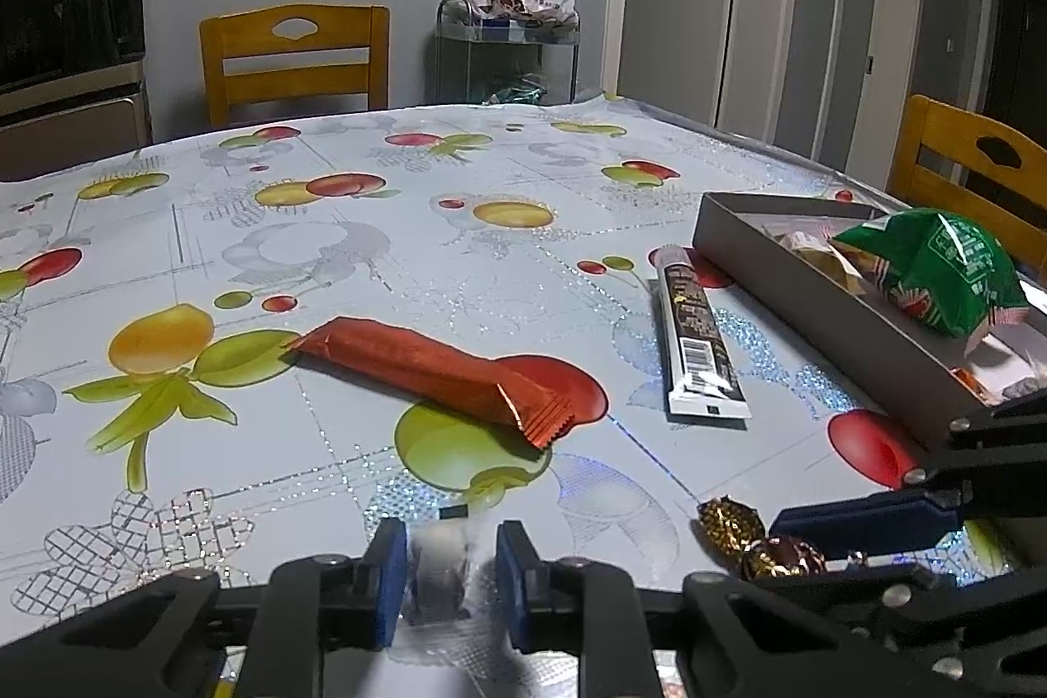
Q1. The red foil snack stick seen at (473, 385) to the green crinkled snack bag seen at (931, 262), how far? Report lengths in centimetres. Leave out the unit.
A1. 27.9

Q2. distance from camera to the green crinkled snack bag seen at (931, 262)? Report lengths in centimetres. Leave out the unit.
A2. 26.1

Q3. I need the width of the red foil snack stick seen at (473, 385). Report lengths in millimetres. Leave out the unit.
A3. 23

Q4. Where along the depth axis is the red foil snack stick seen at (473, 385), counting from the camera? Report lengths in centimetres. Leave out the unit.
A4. 22.3

